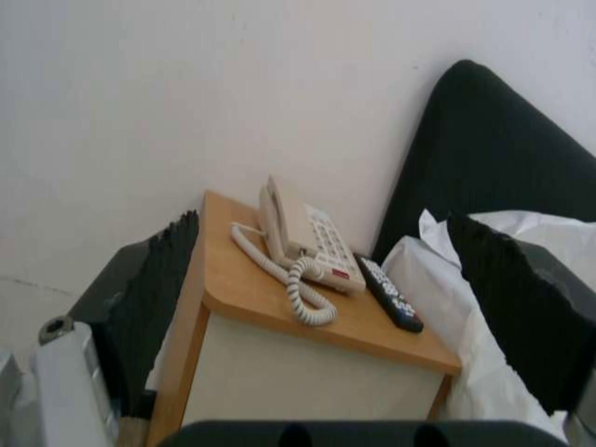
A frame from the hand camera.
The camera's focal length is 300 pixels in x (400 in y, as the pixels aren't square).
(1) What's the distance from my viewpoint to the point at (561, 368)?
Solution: Estimated at 3.1 in.
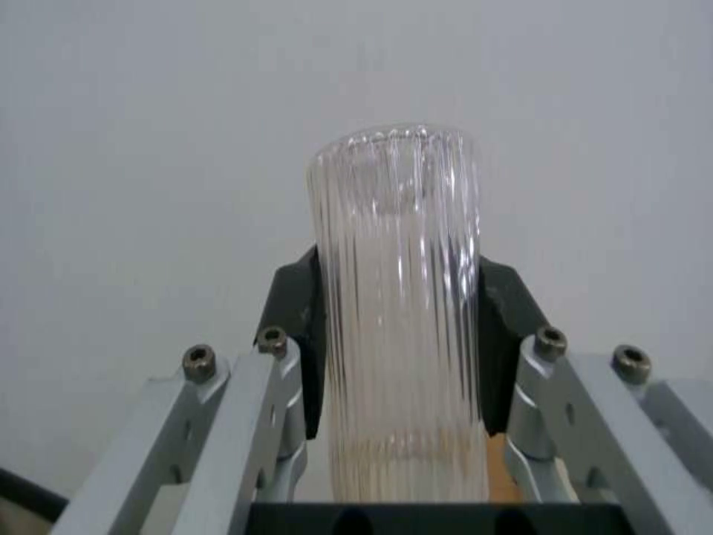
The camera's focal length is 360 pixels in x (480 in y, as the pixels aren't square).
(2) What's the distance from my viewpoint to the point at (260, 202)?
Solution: Estimated at 23.9 in.
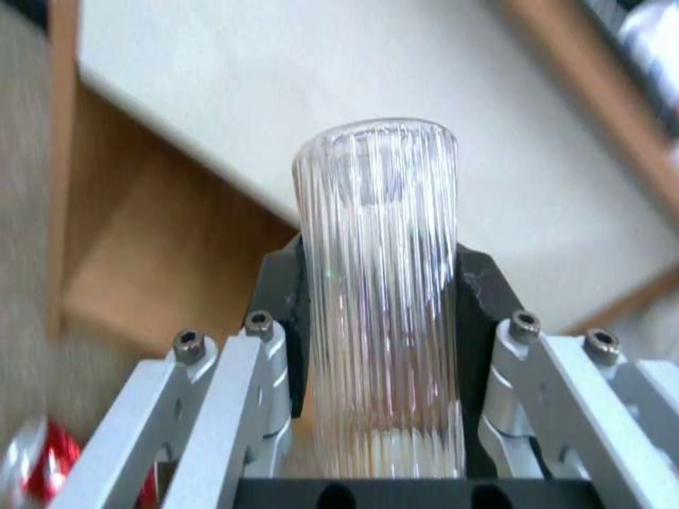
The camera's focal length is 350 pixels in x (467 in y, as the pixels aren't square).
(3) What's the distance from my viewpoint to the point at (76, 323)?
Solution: Estimated at 14.8 in.
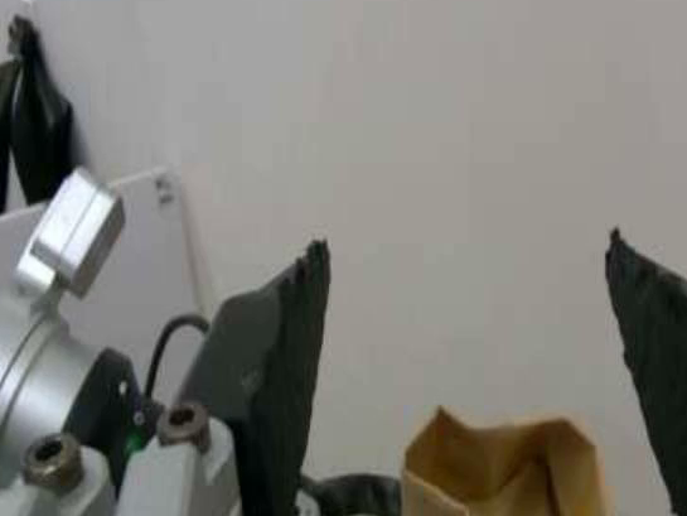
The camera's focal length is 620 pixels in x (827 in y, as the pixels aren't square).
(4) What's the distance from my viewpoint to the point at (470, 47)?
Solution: Estimated at 25.1 in.
